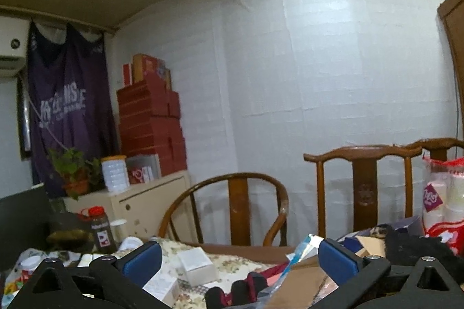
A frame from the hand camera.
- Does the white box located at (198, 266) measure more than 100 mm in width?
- no
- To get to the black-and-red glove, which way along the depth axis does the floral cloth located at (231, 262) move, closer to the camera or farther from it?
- closer
